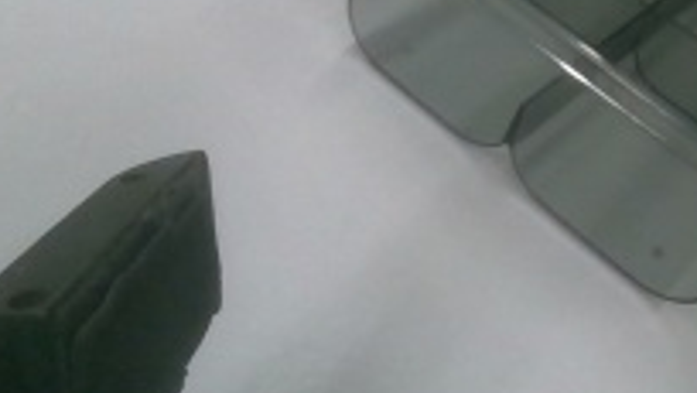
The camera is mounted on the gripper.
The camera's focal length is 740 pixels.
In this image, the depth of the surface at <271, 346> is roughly 0.162 m.
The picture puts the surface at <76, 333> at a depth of 0.065 m.
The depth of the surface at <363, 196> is 0.186 m.
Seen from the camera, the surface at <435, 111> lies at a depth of 0.201 m.
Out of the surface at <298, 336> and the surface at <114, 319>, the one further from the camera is the surface at <298, 336>.
